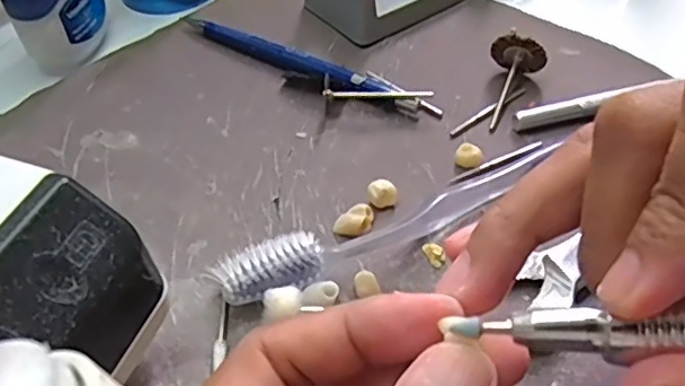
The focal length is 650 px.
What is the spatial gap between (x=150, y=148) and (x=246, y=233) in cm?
6.7

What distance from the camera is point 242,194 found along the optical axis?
25.5 centimetres

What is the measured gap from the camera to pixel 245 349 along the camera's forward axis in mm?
142

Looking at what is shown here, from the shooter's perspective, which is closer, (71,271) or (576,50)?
(71,271)

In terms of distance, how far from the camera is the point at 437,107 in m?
0.282

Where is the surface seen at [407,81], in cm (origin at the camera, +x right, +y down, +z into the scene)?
(2.9, -5.0, 29.5)

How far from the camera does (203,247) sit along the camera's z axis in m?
0.239

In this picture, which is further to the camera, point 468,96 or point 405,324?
point 468,96

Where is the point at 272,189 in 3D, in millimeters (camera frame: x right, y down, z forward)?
(-28, -2, 256)

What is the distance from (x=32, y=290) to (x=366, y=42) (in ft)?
0.679

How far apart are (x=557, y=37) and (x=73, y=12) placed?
229mm

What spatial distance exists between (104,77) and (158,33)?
3.9 centimetres

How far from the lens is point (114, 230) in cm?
17.4

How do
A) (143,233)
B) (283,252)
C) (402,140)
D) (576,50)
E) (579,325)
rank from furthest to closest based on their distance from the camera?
1. (576,50)
2. (402,140)
3. (143,233)
4. (283,252)
5. (579,325)

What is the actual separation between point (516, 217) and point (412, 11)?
20.4 centimetres

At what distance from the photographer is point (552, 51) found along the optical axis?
30.8 cm

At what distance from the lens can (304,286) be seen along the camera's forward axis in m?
0.216

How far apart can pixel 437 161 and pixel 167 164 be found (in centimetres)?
11.2

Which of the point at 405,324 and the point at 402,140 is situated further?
the point at 402,140

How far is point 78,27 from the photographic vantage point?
1.008ft

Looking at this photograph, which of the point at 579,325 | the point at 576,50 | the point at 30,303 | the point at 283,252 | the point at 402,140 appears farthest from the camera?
the point at 576,50

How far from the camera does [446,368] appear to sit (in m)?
0.128

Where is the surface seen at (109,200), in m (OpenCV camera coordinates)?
(-0.093, 0.003, 0.257)
